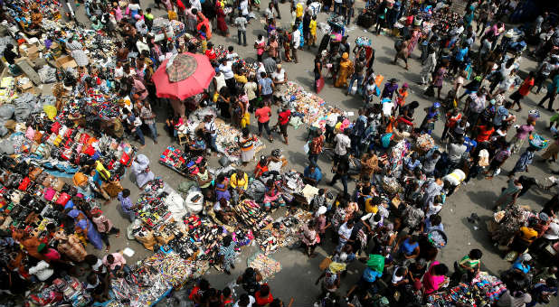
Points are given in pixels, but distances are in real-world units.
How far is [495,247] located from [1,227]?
43.3 ft

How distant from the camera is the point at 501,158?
34.8ft

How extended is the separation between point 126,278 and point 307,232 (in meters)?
4.37

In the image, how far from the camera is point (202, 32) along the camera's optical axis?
15023 mm

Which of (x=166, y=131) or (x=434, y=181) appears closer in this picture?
(x=434, y=181)

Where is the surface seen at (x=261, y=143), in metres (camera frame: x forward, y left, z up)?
(12.03, 0.59, 0.35)

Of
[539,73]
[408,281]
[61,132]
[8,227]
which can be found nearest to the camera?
[408,281]

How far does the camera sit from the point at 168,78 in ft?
34.9

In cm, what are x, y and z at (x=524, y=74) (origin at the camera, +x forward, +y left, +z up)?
(1580, -1084, 351)

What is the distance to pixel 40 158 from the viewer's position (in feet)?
35.7

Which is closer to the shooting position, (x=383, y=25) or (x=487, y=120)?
(x=487, y=120)

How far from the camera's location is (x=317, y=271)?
9.06m

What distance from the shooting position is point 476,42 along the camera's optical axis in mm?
17344

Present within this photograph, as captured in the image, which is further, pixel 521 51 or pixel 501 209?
pixel 521 51

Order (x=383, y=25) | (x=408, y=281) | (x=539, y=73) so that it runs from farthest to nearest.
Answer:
(x=383, y=25) → (x=539, y=73) → (x=408, y=281)

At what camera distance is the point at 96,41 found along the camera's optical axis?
594 inches

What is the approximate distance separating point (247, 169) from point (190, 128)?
88.2 inches

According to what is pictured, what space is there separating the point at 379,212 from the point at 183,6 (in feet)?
42.0

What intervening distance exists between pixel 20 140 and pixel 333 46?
37.9 ft

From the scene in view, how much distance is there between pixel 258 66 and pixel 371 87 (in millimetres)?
4273

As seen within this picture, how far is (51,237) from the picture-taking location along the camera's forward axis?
884cm

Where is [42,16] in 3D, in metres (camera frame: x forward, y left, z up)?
(15.91, 10.59, 6.11)

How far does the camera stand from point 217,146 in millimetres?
11719
